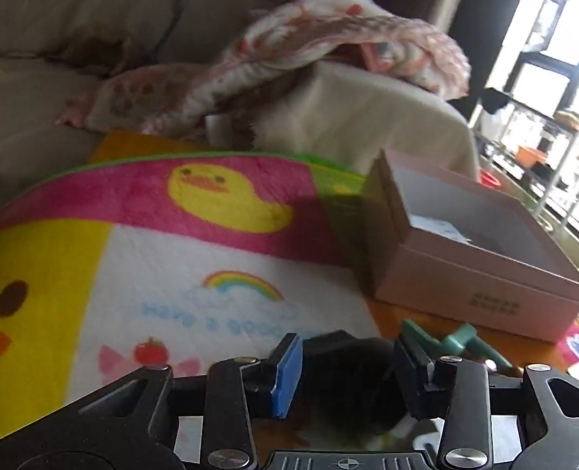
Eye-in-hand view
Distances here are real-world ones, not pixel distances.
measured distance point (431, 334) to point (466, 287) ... 4.6 centimetres
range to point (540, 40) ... 226.7 centimetres
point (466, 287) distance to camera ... 28.7 centimetres
